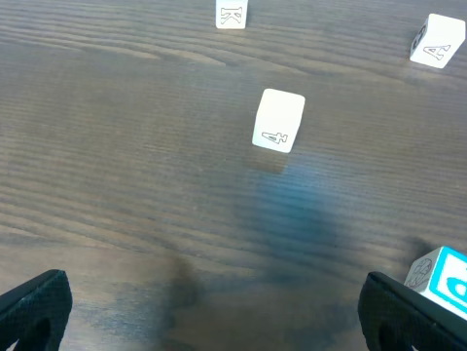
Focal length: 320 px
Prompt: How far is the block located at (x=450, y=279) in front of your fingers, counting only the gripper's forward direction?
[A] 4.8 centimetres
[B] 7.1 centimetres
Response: A

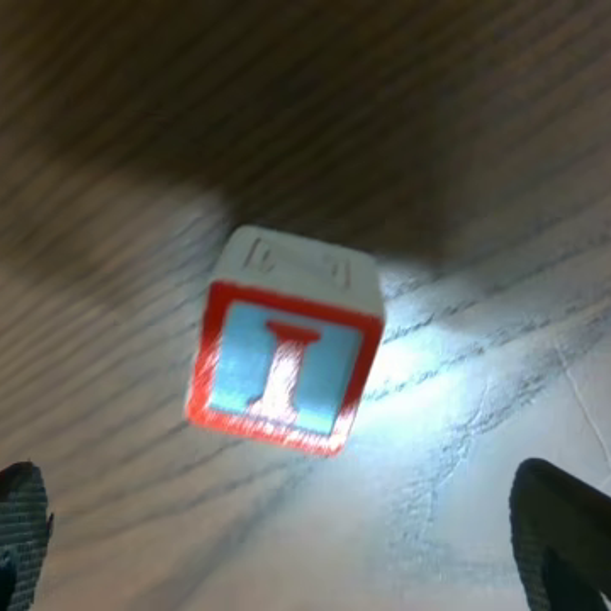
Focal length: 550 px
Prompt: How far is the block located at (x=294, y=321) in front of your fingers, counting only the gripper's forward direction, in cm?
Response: 0.7 centimetres

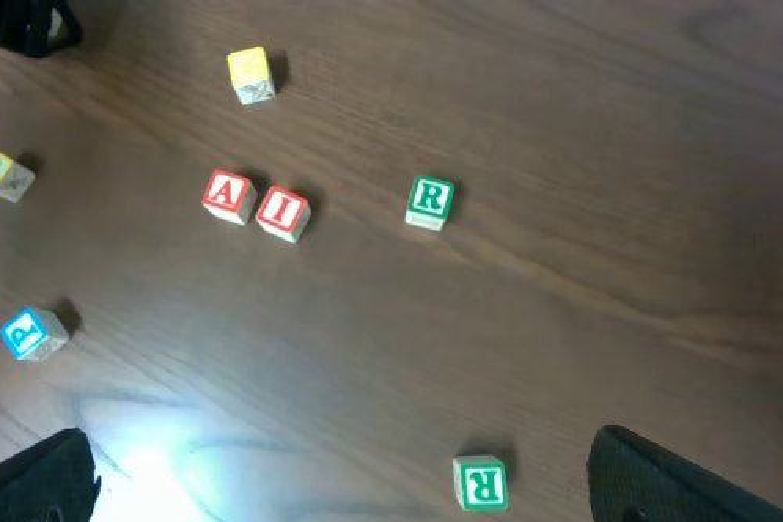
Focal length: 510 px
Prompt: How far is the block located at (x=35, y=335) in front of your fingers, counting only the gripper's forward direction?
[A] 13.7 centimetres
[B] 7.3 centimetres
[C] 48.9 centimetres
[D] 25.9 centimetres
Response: D

